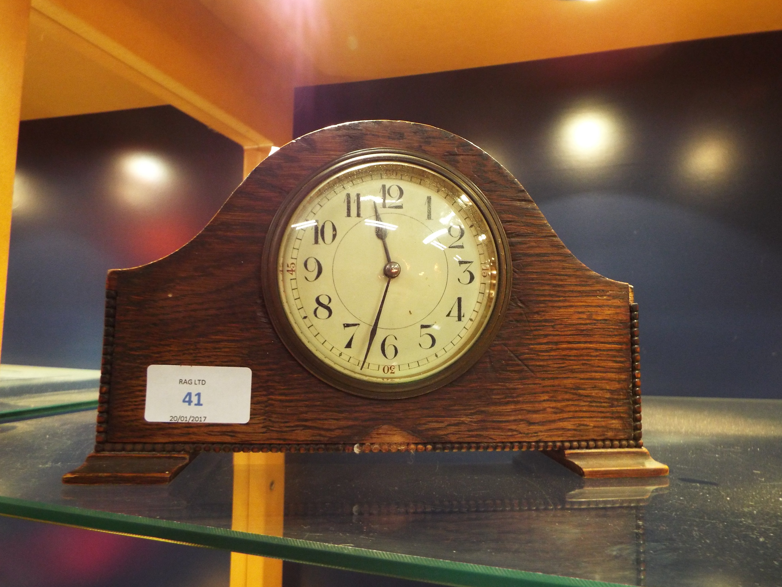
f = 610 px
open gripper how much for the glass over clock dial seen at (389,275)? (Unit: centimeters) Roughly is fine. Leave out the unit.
9
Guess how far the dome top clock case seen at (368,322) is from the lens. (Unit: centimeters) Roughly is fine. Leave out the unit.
23
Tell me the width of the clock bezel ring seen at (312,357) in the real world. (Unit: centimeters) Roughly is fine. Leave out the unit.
9
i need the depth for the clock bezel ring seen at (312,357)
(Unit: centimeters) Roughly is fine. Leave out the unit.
22
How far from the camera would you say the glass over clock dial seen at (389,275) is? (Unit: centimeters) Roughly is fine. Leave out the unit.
23
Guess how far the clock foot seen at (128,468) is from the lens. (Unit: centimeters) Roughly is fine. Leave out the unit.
21
